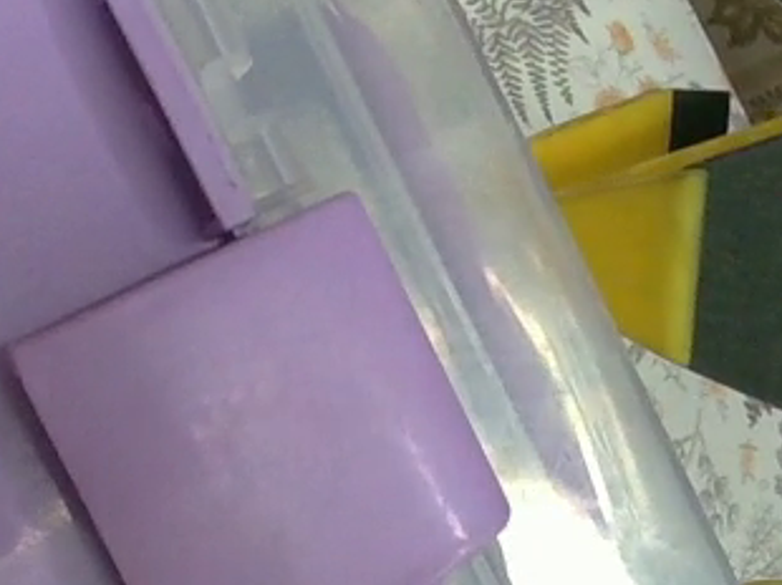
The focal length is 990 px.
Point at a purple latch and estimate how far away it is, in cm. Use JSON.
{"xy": [243, 480], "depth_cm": 10.2}
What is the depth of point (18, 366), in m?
0.098
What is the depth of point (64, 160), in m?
0.109
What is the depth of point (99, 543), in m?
0.103
